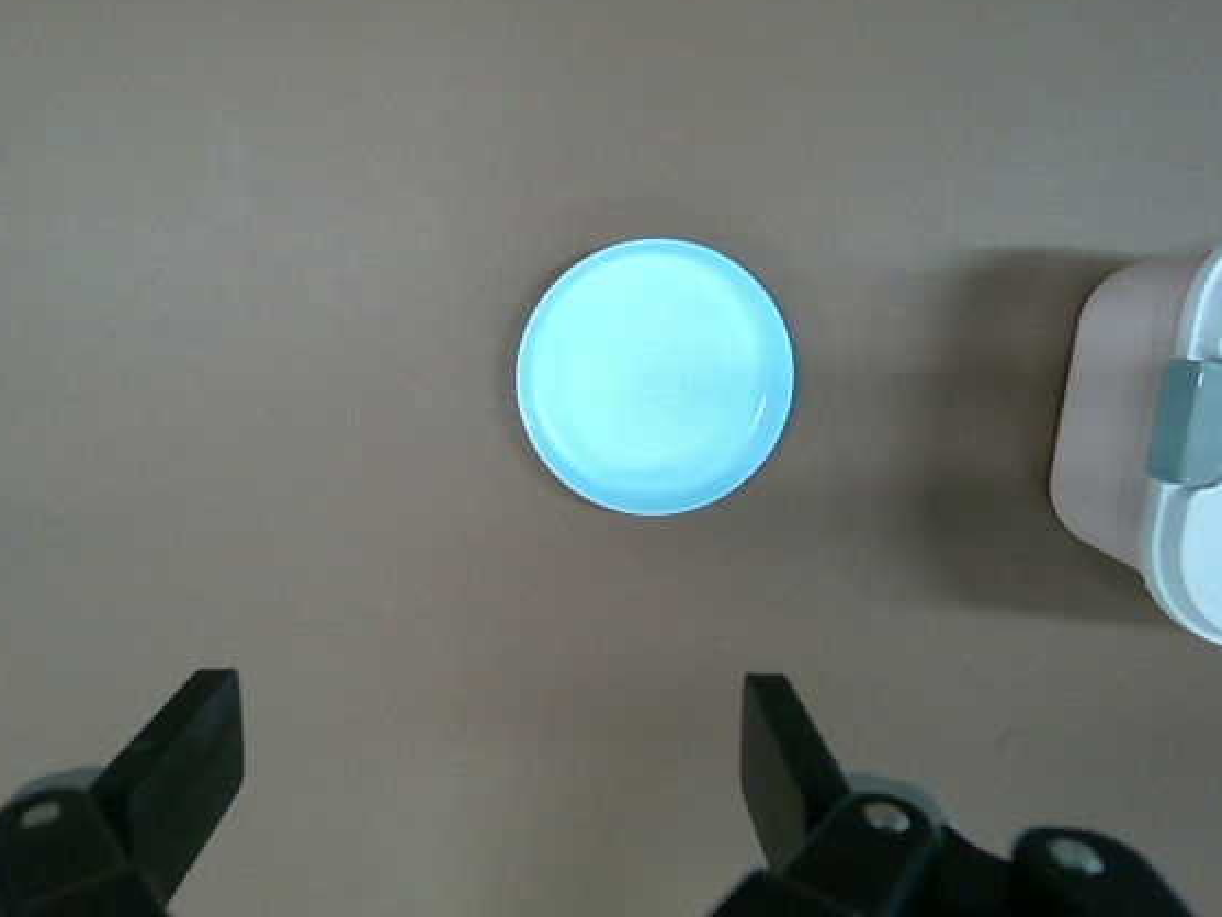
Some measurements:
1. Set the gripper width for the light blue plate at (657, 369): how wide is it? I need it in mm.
Just about 185 mm.
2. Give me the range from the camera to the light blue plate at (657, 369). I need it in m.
It's about 0.585 m away.
